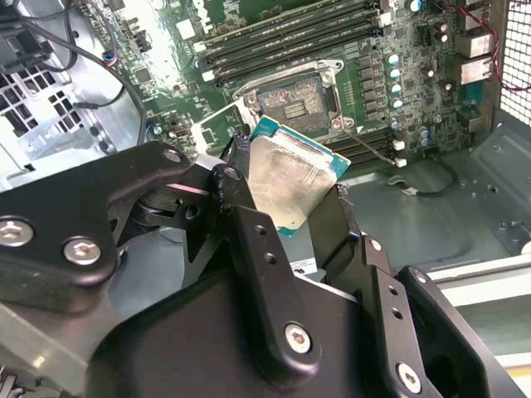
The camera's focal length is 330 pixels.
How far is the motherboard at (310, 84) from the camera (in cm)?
29.2
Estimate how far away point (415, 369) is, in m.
0.070
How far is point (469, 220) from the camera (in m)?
0.261
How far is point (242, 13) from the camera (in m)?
0.265
